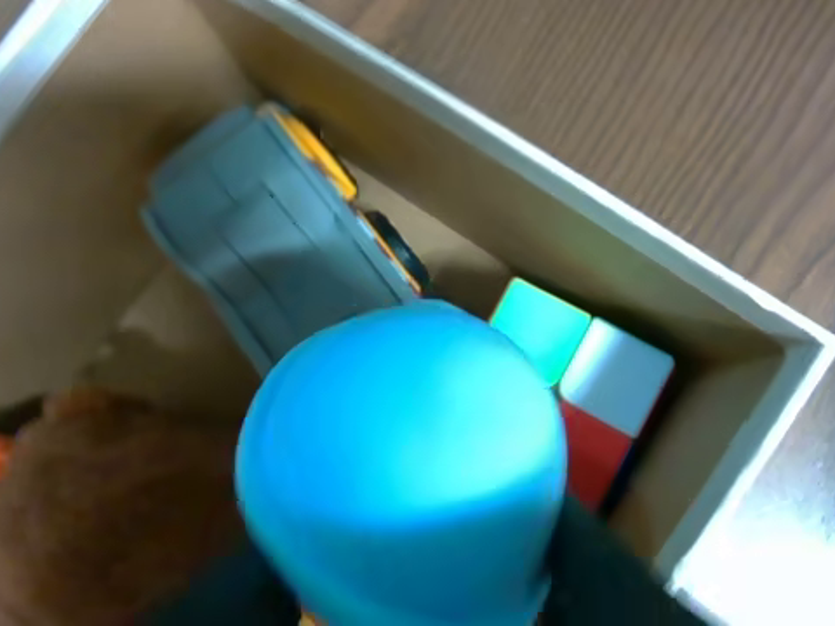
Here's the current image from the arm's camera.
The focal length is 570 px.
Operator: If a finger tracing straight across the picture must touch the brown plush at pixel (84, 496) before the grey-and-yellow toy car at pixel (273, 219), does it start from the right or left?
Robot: left
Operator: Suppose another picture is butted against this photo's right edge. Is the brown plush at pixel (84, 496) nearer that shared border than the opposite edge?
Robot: no
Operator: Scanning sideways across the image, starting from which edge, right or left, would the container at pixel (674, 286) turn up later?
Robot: left
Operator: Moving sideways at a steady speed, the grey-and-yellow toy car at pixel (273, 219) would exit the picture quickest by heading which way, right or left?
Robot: left
